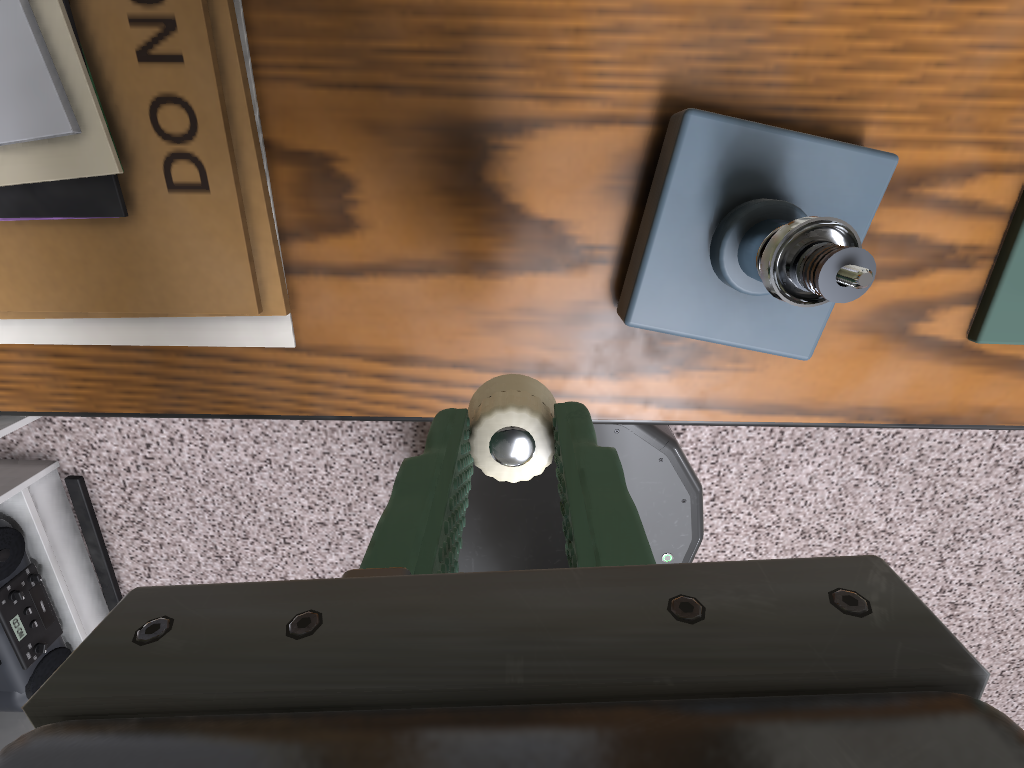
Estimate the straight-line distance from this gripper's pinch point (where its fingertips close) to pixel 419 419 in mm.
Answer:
128

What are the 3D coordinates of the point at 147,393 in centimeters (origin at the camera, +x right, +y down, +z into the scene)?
(-19.6, 0.5, 27.4)

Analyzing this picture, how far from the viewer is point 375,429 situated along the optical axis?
116.0 cm

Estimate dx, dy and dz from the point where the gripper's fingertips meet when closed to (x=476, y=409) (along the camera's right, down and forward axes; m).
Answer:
(-0.011, -0.008, -0.001)

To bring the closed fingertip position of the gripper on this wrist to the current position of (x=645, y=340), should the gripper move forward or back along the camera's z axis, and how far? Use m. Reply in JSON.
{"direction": "forward", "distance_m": 0.096}

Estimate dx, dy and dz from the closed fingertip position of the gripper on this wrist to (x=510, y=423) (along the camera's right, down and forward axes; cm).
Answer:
(-0.1, -0.4, -1.2)

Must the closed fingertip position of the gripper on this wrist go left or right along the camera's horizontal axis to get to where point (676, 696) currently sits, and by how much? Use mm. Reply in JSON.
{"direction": "right", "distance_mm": 18}

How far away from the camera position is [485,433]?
0.501 feet

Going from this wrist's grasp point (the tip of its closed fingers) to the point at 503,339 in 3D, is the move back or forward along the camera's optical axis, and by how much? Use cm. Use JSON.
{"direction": "forward", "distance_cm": 9.7}

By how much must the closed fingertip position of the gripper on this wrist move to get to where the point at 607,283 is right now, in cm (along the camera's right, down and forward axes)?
(4.6, -6.5, 8.6)

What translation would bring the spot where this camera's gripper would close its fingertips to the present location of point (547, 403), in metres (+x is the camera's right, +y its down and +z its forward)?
(0.011, -0.009, 0.001)

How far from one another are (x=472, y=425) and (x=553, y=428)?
0.025 metres

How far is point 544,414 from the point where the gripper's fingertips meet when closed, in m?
0.014

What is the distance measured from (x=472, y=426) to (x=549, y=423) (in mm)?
23

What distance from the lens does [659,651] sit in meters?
0.061

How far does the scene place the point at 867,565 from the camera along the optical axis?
71mm

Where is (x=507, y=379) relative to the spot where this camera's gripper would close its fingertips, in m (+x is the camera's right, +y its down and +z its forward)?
(-0.002, -0.017, 0.002)

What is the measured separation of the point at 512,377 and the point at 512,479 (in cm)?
3.3

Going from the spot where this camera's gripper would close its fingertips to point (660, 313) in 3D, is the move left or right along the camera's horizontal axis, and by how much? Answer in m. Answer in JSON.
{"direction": "right", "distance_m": 0.066}

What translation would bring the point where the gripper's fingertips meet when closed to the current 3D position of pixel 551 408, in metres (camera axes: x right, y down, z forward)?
(0.013, -0.008, 0.002)
